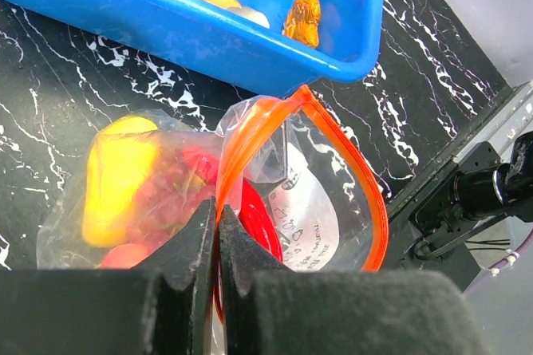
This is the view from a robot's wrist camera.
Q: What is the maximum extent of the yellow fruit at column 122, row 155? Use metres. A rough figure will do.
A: close to 0.12 metres
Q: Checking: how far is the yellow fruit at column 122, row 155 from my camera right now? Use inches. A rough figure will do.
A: Somewhere near 11 inches.
